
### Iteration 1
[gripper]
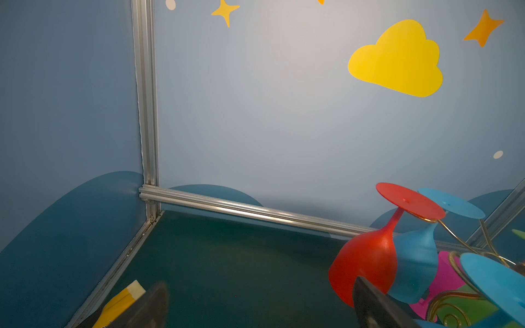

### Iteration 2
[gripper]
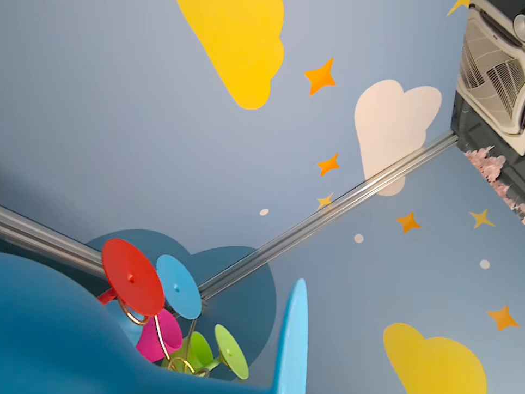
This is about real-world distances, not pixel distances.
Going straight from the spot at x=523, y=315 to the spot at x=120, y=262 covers 881mm.
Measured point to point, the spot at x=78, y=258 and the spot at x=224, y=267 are 443mm apart.
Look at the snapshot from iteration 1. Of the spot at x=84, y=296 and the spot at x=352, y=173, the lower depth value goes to the spot at x=84, y=296.
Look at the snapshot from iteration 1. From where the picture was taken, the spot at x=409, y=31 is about 421mm away.
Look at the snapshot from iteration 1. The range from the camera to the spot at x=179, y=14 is 396mm.
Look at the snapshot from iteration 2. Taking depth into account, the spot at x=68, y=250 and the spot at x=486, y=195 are 971mm apart.
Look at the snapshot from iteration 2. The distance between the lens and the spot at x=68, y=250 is 697mm.
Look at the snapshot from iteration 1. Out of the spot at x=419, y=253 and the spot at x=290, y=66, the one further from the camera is the spot at x=290, y=66.
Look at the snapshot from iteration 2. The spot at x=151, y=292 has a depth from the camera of 326mm.
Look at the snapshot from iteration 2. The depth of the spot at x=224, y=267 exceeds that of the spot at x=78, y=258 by 356mm.
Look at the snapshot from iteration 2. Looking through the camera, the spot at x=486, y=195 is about 931mm away.
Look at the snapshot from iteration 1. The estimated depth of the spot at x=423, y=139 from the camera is 533mm.
